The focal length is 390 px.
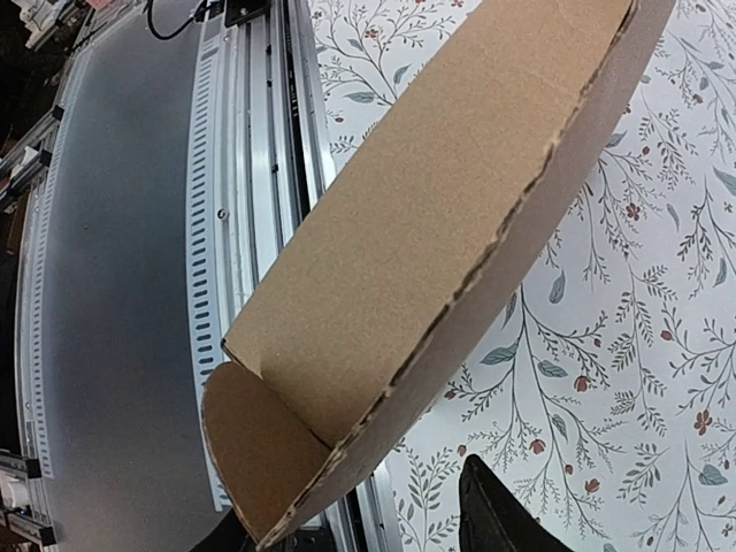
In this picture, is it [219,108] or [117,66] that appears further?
[117,66]

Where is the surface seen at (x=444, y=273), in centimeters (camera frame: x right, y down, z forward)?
(2.2, 0.0, 11.2)

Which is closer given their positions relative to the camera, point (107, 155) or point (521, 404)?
point (521, 404)

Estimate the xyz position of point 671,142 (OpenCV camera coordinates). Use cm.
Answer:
(26.9, -11.8, 26.5)

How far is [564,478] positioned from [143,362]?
41.3cm

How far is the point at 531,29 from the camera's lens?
121 mm

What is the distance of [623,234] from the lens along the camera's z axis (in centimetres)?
26.5

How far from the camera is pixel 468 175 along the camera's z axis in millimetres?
117

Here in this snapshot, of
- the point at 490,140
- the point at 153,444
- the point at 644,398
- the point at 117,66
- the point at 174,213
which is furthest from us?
the point at 117,66

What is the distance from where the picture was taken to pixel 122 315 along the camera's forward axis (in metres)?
0.390

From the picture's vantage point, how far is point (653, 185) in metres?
0.264

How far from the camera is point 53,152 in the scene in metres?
0.548

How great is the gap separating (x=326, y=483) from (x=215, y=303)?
0.984 ft

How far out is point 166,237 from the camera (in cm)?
39.3

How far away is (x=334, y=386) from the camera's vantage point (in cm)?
11.6

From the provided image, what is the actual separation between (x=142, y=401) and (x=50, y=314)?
0.839ft

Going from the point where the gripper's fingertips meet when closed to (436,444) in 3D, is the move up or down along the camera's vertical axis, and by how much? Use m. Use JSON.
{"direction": "down", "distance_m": 0.076}

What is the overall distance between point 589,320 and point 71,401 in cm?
58.9

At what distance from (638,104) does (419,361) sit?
344mm

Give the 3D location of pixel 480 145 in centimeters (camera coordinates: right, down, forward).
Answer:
(3.5, -4.1, 11.8)

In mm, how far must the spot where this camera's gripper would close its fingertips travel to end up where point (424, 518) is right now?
221

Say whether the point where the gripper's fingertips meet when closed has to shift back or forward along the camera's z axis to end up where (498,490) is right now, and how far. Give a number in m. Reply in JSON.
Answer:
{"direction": "back", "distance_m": 0.020}

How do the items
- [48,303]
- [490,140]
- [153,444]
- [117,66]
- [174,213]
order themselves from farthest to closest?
[117,66], [48,303], [174,213], [153,444], [490,140]

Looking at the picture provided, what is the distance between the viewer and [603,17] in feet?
0.358

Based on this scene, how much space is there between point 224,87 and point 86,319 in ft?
1.118

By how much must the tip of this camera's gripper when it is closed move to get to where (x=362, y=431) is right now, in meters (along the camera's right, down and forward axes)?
(-0.003, -0.012, 0.003)

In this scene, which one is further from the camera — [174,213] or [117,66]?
[117,66]
